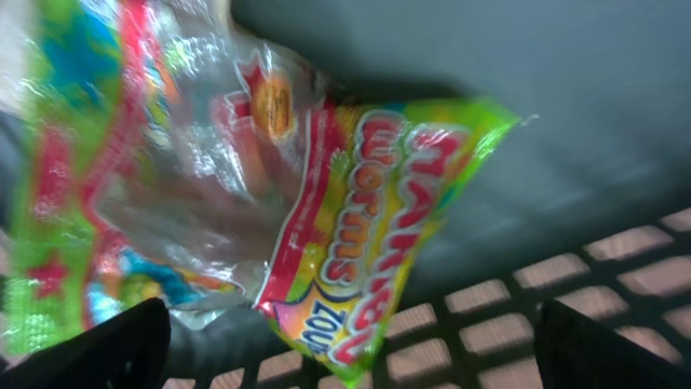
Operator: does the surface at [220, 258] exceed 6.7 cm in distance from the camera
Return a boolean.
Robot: True
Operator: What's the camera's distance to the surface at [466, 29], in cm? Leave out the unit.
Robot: 15.7
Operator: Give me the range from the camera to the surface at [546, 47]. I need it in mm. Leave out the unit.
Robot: 158
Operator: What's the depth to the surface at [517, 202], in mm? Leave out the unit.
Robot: 181
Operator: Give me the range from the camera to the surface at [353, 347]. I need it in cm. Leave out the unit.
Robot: 16.1
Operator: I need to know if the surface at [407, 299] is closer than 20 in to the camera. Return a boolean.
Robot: True
